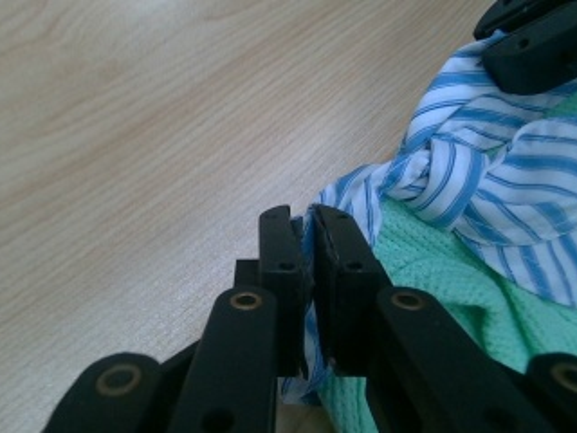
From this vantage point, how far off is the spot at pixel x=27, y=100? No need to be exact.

137 millimetres

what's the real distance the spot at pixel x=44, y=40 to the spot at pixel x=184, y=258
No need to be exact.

105 millimetres

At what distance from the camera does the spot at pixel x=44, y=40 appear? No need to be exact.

147 millimetres

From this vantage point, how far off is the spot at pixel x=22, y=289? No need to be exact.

116 millimetres

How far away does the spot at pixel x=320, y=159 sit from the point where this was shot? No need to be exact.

149 millimetres

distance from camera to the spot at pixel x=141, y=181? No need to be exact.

134 millimetres

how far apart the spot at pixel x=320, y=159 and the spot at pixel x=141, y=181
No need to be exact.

66 millimetres

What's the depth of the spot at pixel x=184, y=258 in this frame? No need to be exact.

128 millimetres

